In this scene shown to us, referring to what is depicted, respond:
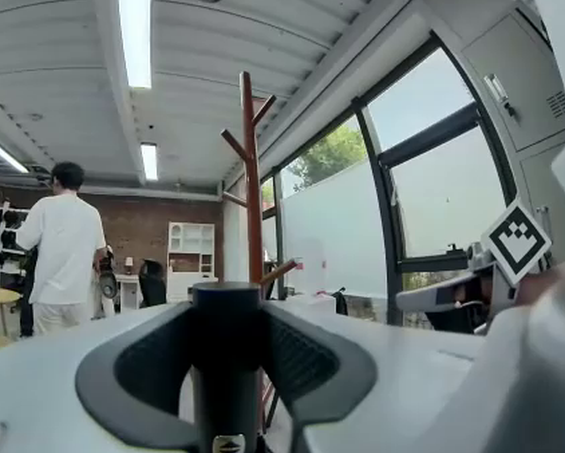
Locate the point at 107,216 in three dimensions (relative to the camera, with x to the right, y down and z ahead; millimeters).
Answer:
(-3797, -141, 3352)

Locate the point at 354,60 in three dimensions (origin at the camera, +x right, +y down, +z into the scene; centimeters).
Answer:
(73.1, -143.4, 149.4)

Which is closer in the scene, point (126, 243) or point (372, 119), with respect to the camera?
point (372, 119)

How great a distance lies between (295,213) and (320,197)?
1.863ft

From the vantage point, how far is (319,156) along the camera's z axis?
8.502ft

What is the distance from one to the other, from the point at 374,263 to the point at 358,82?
1.692 m

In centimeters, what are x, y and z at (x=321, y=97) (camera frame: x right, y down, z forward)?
(47.6, -133.4, 191.9)

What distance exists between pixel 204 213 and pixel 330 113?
11.969ft

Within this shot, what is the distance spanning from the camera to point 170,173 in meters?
3.726

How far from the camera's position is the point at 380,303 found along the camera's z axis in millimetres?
1821

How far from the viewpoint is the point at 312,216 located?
2.678 meters

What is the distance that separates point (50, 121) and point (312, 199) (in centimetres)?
382.4

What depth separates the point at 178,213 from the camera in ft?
13.997

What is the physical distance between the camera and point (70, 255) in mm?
753

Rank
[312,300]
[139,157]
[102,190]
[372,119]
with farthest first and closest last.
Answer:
[102,190] > [139,157] > [372,119] > [312,300]

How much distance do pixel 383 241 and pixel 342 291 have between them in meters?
0.675

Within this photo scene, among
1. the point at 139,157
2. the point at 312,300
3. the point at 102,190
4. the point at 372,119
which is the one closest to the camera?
the point at 312,300

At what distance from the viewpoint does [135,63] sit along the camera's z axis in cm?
91.5

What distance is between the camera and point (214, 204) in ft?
15.762

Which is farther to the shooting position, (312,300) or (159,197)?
(159,197)

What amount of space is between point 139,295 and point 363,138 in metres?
4.561

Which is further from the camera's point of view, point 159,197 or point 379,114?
point 159,197

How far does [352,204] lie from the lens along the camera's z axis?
7.030 ft
